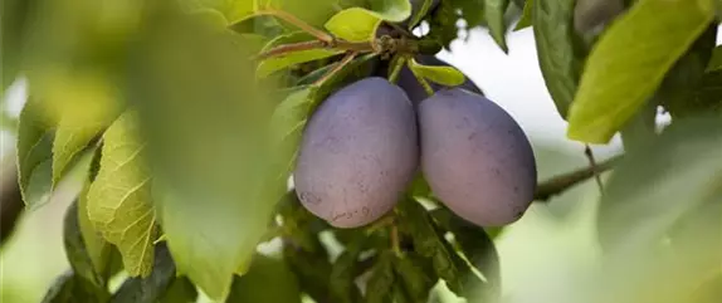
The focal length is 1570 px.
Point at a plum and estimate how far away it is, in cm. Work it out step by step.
Position in the image: (357, 154)
Opposite edges: (327, 220), (389, 83)
Span in pixels = √((389 − 327)² + (220 − 83)²) = 150 px
Real span ≈ 5.0 cm
Depth = focal length × real span ÷ span in pixels = 1570 × 5.0 ÷ 150 = 52.3 cm
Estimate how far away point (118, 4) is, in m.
0.315
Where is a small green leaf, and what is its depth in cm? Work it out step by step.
Position in the image: (125, 196)
Opposite edges: (117, 120), (132, 275)
Span in pixels = √((132 − 117)² + (275 − 120)²) = 156 px
Real span ≈ 5.2 cm
Depth = focal length × real span ÷ span in pixels = 1570 × 5.2 ÷ 156 = 52.3 cm
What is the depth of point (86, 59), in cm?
32.0
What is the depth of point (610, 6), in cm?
49.1
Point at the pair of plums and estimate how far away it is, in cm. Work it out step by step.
Position in the image: (406, 142)
Opposite edges: (301, 150), (532, 157)
Span in pixels = √((532 − 301)² + (157 − 150)²) = 231 px
Real span ≈ 7.8 cm
Depth = focal length × real span ÷ span in pixels = 1570 × 7.8 ÷ 231 = 53.0 cm
